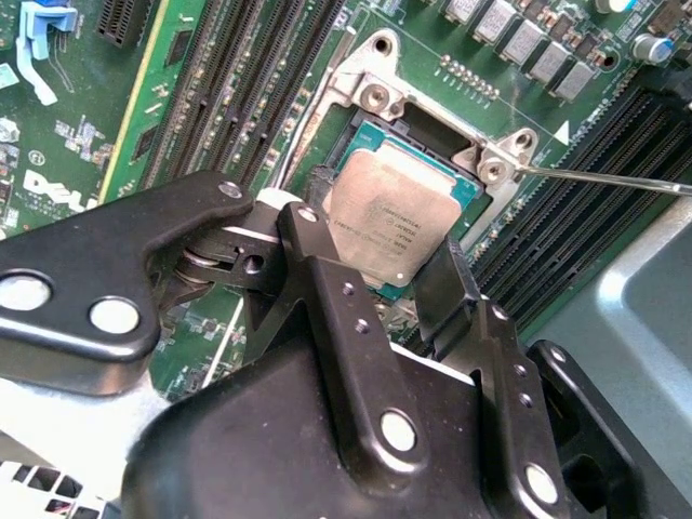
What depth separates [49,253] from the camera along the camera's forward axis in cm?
6.4

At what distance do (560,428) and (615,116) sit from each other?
0.099 metres

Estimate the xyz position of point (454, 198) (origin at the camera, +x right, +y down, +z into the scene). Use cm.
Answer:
(3.7, -2.0, 14.4)

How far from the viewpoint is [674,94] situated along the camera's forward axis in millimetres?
119

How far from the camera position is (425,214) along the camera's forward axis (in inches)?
5.63

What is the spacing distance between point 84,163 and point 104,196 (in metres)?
0.039

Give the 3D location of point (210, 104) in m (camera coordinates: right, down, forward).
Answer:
(-0.041, -0.047, 0.131)

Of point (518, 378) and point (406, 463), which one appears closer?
point (406, 463)

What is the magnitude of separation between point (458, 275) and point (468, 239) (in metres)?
0.036

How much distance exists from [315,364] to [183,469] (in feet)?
0.093

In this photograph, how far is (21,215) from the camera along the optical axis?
153 mm

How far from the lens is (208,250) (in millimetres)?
103

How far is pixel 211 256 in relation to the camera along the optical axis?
105 mm

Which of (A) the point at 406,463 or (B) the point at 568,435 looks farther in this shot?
(B) the point at 568,435

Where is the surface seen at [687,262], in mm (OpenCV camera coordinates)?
(119, 2, 147)

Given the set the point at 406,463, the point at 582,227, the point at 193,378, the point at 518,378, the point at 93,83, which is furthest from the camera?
the point at 193,378

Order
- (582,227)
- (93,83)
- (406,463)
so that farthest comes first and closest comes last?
(582,227) > (93,83) > (406,463)

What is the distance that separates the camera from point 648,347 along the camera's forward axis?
5.64 inches

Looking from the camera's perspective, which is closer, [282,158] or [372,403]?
[372,403]

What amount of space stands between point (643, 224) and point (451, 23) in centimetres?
10.5

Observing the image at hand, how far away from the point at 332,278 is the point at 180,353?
5.16 inches

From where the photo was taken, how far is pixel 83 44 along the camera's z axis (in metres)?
0.125

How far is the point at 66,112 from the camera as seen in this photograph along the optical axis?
0.135m
